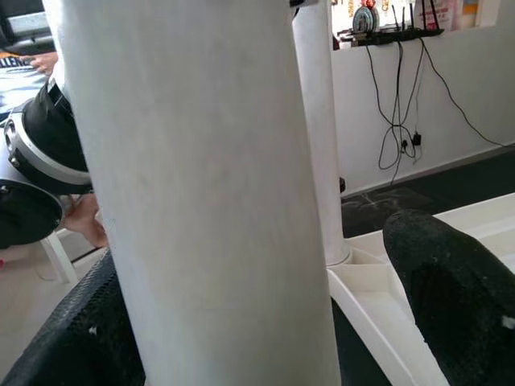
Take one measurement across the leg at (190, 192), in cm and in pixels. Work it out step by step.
True size ≈ 4.0 cm
Opposite edges: (100, 205), (312, 177)
Size in the image = √((312 - 100)² + (205 - 177)²) = 214 px
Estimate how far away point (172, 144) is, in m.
0.053
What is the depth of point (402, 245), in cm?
8.4
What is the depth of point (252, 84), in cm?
5.3
